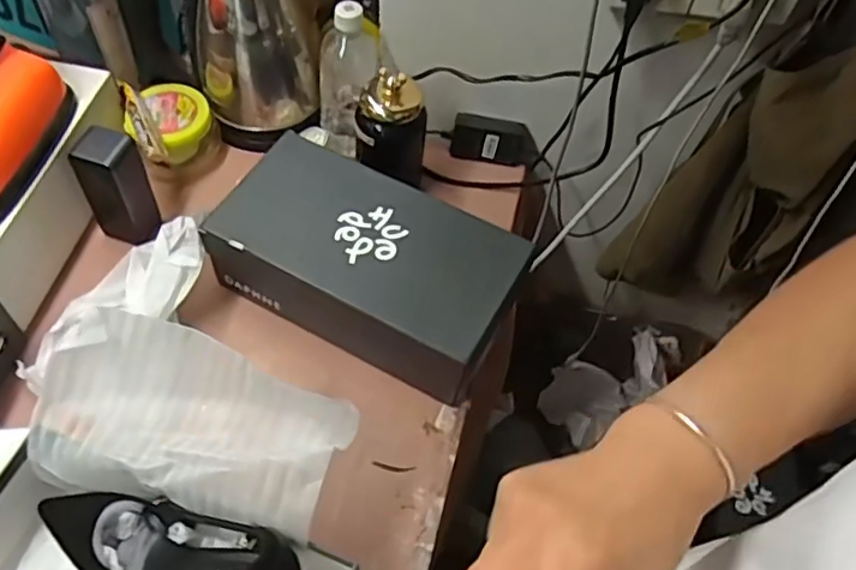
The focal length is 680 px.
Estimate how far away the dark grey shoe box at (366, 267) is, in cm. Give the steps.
Endpoints: (231, 191), (497, 328)
Actual span ≈ 30.8 cm
Span in pixels = sqrt((497 - 231)^2 + (328 - 191)^2) = 299 px
Depth = focal length * actual span / span in pixels = 680 * 30.8 / 299 = 70.0 cm
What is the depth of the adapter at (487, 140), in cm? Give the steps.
Endpoints: (449, 136), (537, 149)
Actual span ≈ 11.0 cm
Span in pixels = sqrt((537 - 449)^2 + (149 - 136)^2) = 89 px
Depth = focal length * actual span / span in pixels = 680 * 11.0 / 89 = 84.0 cm
